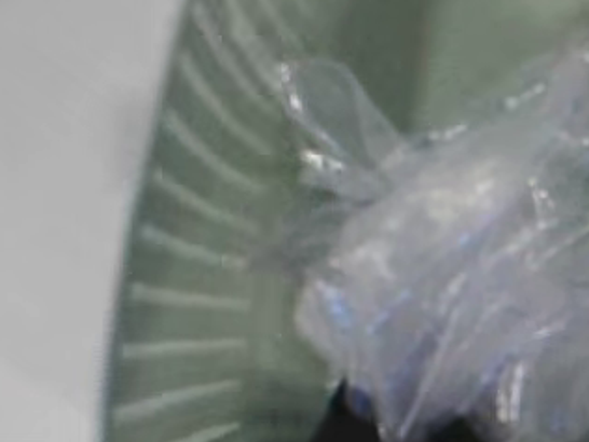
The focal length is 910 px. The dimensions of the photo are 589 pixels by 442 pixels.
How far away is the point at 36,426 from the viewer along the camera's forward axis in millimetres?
258

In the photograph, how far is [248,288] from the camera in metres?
0.254

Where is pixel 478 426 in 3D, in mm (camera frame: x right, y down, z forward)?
(21, 23, 102)

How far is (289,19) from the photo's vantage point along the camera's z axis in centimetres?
25.1

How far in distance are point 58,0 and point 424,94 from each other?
10.9cm

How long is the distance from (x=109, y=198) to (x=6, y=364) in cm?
5.2

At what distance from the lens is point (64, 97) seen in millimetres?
271

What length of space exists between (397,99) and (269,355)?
8.0 centimetres

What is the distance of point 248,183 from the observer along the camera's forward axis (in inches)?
10.05

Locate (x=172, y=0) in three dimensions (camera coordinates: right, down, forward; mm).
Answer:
(-35, -64, 274)

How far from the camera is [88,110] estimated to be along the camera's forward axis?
0.270 m

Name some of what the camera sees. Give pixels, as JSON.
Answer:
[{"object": "crumpled plastic sheet", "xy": [513, 280]}]

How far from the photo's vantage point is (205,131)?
25.8 cm

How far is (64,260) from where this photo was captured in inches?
10.39
